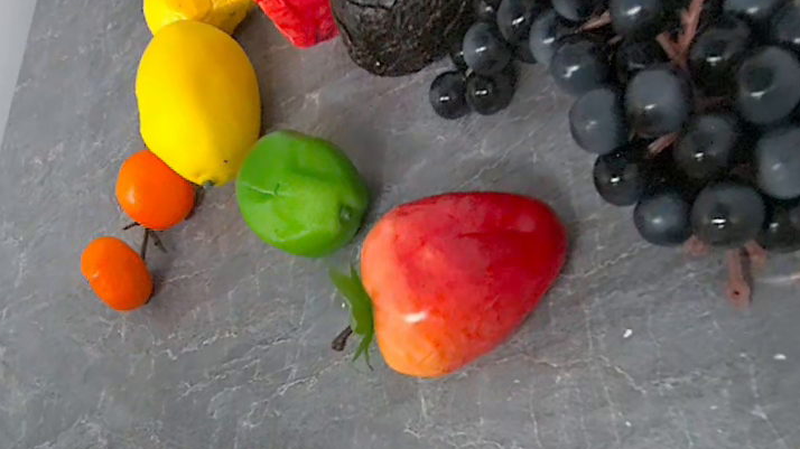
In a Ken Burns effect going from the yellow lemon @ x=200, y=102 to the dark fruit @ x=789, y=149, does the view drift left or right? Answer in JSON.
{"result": "right"}
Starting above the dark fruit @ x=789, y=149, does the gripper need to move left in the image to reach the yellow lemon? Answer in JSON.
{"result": "yes"}
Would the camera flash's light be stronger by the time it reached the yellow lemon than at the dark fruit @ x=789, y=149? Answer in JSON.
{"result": "no"}
